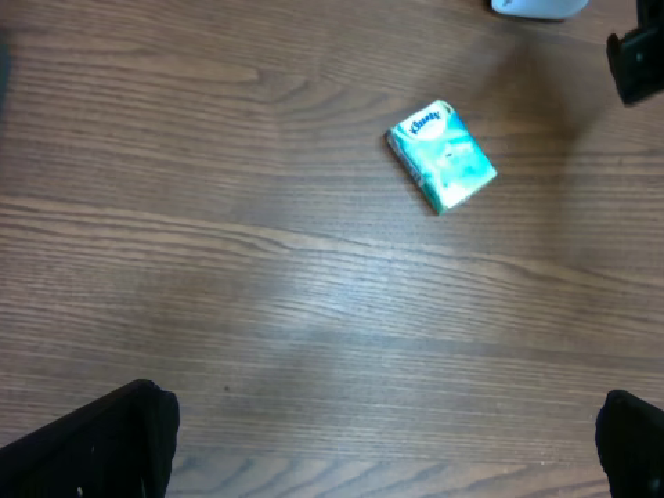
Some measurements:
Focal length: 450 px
- How far are the pincers' tips from the teal tissue pack?
- 27.0cm
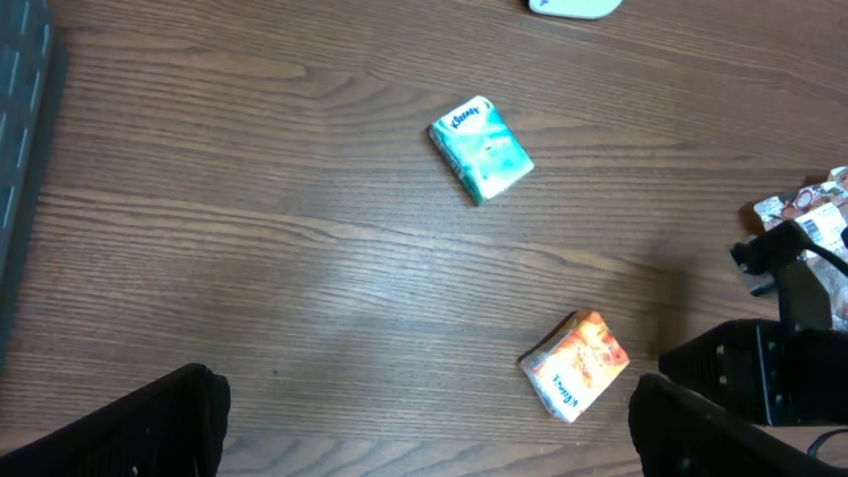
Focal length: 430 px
- How far are the pincers' tips from the teal tissue pack?
- 26.5cm
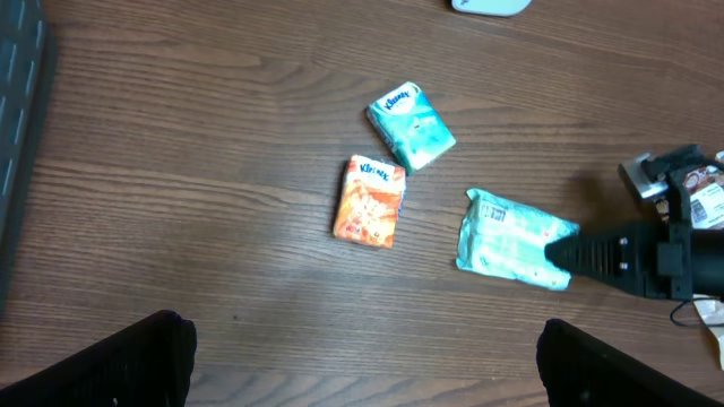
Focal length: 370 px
- How far are the pincers' tips from the orange packet?
- 22.9cm
